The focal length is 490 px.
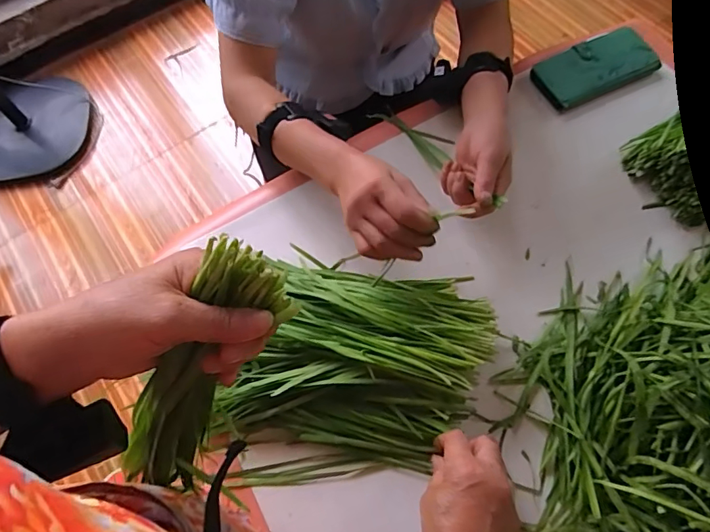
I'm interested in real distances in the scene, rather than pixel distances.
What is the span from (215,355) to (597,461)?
36.7 centimetres

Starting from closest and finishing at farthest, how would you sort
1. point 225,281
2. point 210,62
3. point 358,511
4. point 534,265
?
point 225,281 → point 358,511 → point 534,265 → point 210,62

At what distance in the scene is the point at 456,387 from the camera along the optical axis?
46.3 cm

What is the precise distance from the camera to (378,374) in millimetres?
475

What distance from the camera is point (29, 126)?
1.543 m

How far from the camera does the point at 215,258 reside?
0.272 metres

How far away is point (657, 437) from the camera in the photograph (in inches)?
16.98

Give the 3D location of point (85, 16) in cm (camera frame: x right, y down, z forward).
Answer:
(-92.2, -85.3, 167.7)

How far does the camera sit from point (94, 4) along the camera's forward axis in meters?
1.668

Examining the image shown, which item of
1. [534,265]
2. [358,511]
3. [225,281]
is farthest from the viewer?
[534,265]

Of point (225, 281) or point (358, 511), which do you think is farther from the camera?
point (358, 511)

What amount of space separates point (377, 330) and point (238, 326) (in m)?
0.225

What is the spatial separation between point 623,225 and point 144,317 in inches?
21.66

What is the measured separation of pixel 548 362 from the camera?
20.32 inches

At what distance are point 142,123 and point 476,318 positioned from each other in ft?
4.898

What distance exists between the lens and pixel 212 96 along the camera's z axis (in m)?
1.737

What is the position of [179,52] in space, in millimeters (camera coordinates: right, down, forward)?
(-610, -745, 1708)

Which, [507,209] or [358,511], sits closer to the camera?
[358,511]

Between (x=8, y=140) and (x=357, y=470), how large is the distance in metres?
1.664

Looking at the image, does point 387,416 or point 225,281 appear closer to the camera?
point 225,281

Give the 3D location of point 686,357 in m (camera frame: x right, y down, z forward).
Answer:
(0.292, 0.081, 0.433)

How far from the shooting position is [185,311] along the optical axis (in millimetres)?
266

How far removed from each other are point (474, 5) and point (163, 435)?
0.673 meters
